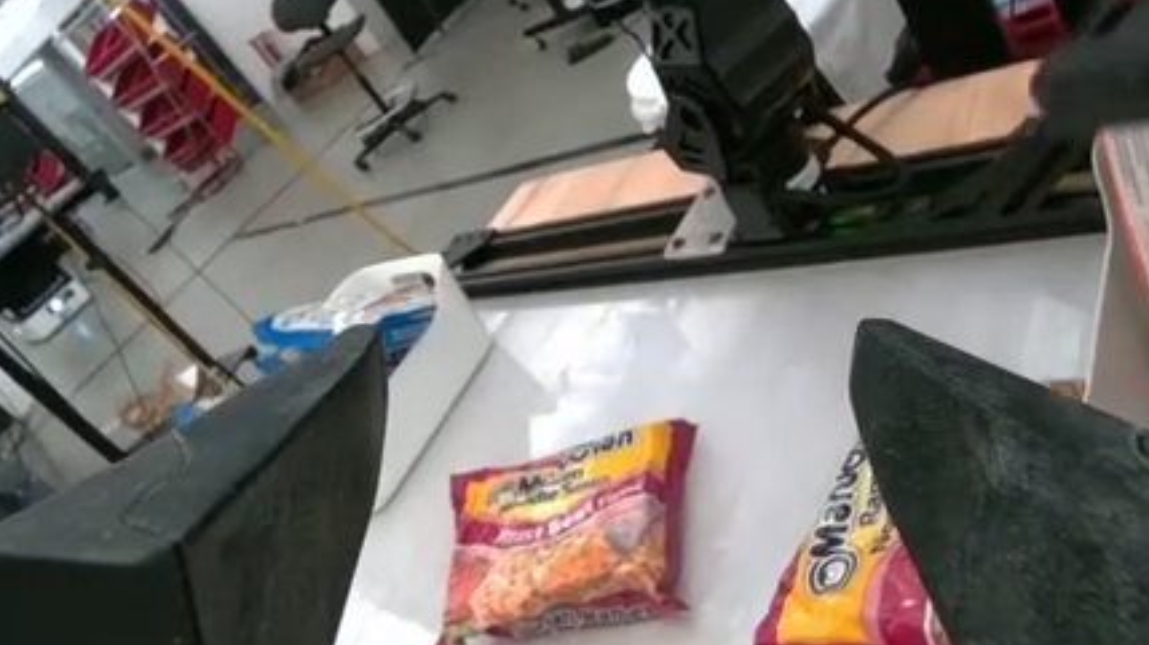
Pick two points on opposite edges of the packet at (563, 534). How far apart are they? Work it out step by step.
Physical span: about 9.1 cm
Opposite edges: (548, 458), (582, 628)
Span in pixels = sqrt((582 - 548)^2 + (628 - 458)^2) = 173 px
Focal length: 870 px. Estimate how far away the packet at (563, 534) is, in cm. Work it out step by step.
Distance = focal length * physical span / span in pixels = 870 * 9.1 / 173 = 45.8 cm
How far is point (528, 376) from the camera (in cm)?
62.0
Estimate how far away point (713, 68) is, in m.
0.469
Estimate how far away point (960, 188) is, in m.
0.473
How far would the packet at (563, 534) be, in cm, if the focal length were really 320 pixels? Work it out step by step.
Distance = focal length * physical span / span in pixels = 320 * 9.1 / 173 = 16.8 cm
